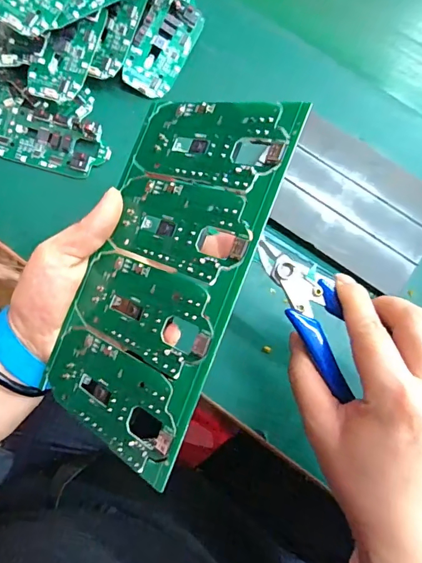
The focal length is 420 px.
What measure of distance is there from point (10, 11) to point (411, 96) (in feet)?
1.121

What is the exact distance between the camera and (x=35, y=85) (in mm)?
322

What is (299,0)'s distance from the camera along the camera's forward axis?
0.400 metres

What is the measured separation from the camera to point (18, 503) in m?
0.331

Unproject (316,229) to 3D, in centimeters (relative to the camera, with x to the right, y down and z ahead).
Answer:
(8.3, -4.1, 34.4)

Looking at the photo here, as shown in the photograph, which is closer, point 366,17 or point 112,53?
point 112,53

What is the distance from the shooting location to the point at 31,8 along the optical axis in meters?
0.301

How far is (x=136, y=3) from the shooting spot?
0.343m

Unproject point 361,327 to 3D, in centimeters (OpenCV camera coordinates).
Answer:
(8.0, 2.5, 23.7)

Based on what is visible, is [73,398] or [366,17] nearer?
[73,398]

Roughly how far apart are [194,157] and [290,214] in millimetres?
134

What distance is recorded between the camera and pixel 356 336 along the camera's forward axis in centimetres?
23.7

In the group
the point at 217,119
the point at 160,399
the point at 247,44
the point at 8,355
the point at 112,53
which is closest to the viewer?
the point at 160,399

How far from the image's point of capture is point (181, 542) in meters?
0.348

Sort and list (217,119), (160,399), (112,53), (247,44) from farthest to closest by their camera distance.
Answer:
1. (247,44)
2. (112,53)
3. (217,119)
4. (160,399)

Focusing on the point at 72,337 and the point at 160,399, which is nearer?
the point at 160,399

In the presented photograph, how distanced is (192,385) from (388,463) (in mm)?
103

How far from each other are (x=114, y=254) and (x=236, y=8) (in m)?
0.283

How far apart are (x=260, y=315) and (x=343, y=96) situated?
216 mm

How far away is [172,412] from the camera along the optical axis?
0.660 feet

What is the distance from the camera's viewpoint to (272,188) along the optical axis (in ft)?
0.657

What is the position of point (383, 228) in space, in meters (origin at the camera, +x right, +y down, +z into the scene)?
(0.136, -0.042, 0.348)

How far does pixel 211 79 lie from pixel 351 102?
12.6 centimetres
